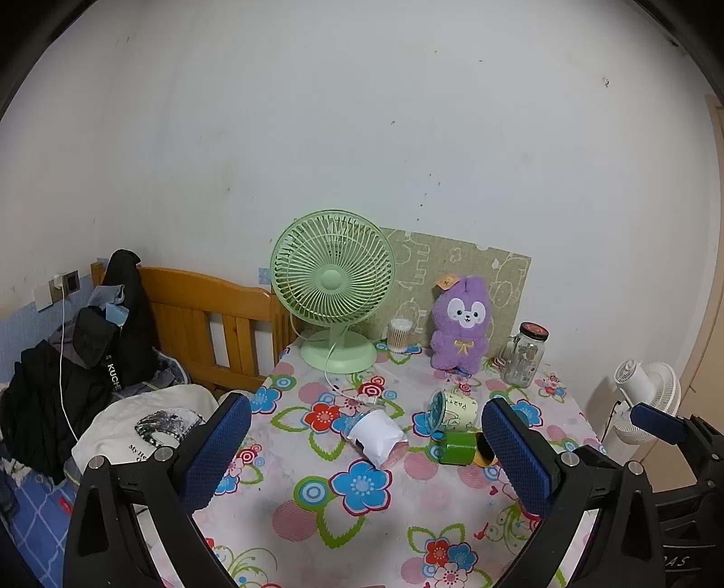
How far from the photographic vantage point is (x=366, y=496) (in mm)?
311

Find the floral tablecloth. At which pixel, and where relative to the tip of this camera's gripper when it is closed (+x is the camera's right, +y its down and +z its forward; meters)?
(362, 519), offset (-0.002, 0.218, 0.147)

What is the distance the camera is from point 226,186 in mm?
609

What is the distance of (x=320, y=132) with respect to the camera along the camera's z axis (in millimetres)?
543

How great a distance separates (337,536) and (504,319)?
24.68 inches

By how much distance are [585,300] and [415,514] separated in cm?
71.3

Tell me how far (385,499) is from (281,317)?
0.504m

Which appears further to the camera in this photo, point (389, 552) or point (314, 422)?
point (314, 422)

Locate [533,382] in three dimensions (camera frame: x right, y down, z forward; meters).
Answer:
(0.423, 0.168, 0.589)

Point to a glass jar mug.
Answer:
(525, 355)

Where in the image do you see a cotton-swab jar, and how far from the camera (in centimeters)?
(398, 334), 66.1 centimeters

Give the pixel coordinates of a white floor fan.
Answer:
(640,384)

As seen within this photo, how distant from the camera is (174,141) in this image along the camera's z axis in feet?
1.835

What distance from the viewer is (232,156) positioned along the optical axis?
57.7cm

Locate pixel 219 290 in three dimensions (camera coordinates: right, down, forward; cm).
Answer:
(-39.5, -7.0, 68.5)

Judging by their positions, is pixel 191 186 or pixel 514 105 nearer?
pixel 514 105

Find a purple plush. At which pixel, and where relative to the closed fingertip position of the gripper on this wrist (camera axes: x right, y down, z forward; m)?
(459, 324), offset (0.210, -0.016, 0.458)

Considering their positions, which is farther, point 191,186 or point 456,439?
point 191,186

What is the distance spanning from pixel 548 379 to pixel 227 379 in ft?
3.109

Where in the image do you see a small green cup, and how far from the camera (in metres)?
(457, 447), 0.353 metres

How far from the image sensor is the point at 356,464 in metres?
0.363

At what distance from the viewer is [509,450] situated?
82mm

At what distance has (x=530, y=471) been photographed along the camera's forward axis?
0.214ft
